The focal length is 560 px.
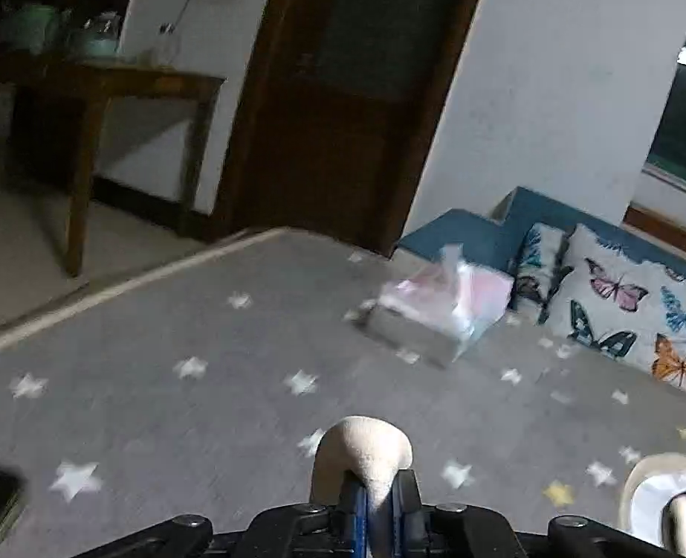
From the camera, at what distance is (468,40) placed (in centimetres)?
193.1

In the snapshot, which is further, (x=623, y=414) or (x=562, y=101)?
(x=562, y=101)

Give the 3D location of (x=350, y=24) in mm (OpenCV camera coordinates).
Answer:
(18, -1107, 2229)

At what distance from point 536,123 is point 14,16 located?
7.301 feet

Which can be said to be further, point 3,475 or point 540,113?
point 540,113

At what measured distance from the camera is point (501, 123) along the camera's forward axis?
1.96 metres

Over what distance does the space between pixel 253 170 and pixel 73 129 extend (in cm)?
111.5

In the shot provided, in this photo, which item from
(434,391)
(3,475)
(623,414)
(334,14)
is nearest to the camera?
(3,475)

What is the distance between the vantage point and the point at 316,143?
2.33 meters

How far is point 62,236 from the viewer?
2214 millimetres

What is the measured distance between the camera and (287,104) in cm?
233.8

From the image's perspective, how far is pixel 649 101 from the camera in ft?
5.74

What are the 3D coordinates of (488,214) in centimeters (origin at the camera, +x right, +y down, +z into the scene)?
(54.6, -25.1, 204.3)

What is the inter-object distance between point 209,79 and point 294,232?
5.848 feet

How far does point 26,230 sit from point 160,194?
677mm

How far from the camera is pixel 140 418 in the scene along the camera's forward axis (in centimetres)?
30.1

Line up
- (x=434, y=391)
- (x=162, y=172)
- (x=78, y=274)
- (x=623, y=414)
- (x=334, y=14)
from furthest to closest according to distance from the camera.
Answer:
(x=162, y=172) → (x=334, y=14) → (x=78, y=274) → (x=623, y=414) → (x=434, y=391)

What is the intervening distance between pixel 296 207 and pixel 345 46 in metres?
0.74

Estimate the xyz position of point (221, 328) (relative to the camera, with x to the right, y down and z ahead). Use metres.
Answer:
(-0.096, 0.038, 0.430)

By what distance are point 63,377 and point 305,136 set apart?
214.0 centimetres

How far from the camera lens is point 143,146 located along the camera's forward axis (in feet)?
8.30

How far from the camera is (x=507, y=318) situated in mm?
637

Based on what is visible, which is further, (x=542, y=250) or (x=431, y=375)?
(x=542, y=250)
